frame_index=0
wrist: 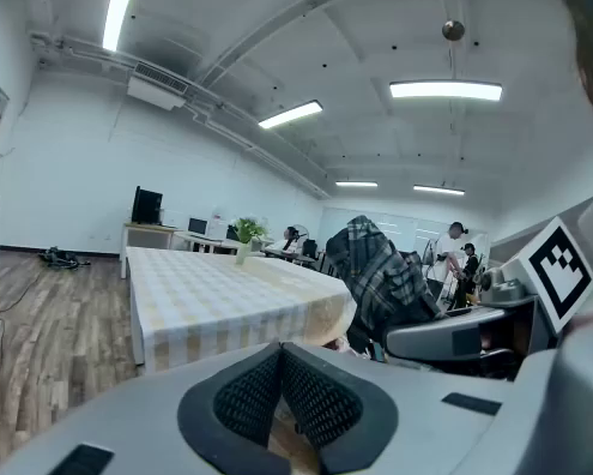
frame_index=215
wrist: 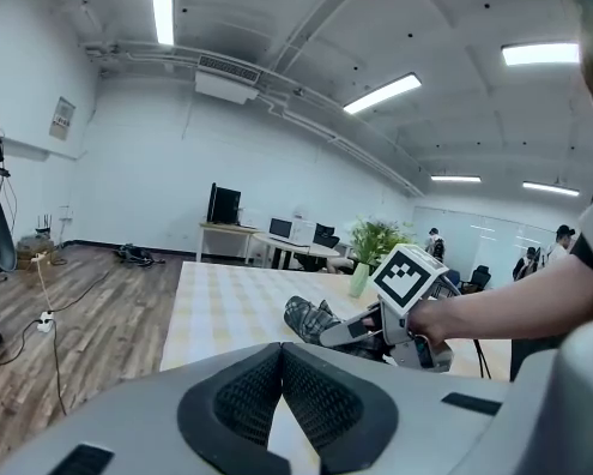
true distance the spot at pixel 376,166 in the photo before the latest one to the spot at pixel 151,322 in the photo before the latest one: 21.6 feet.
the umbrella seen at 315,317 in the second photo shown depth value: 1.1 feet.
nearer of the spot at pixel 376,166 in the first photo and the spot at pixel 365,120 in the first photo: The spot at pixel 365,120 in the first photo.
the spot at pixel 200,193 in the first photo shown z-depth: 12.7 feet.
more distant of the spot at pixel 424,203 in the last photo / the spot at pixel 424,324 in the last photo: The spot at pixel 424,203 in the last photo.
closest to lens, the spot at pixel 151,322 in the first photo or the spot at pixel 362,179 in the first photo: The spot at pixel 151,322 in the first photo.
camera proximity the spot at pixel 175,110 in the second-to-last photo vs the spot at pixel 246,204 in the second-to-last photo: The spot at pixel 175,110 in the second-to-last photo.
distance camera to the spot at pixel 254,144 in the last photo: 11.4 feet.
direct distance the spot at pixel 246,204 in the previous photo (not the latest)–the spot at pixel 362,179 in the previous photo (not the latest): 15.5 feet.
